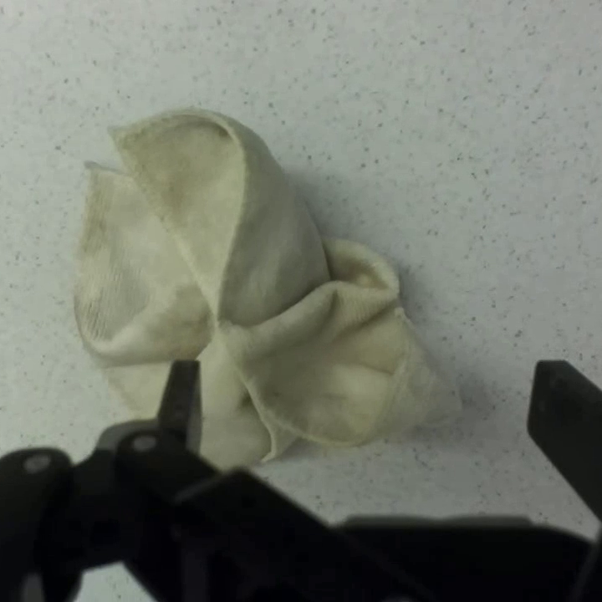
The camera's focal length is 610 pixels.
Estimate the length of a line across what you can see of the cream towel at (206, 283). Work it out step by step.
True span ≈ 17.4 cm
Endpoints: (89, 169), (366, 440)
Span in pixels = sqrt((366 - 89)^2 + (440 - 169)^2) = 388 px
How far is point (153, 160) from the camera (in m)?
0.236
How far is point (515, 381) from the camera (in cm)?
31.2
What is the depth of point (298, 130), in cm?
28.5
